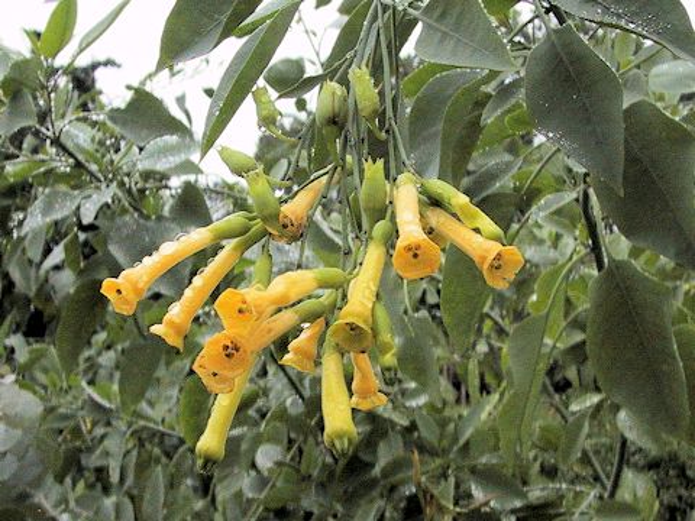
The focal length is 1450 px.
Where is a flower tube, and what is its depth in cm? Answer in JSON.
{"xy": [165, 261], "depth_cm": 35.6}
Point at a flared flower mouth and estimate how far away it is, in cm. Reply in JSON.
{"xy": [222, 358], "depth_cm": 31.4}
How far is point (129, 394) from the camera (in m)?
0.563
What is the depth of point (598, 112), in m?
0.335
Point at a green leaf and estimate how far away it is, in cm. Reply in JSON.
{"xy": [636, 350], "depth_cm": 42.7}
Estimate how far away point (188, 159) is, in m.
0.561
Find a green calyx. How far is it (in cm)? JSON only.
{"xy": [374, 193], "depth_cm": 33.6}
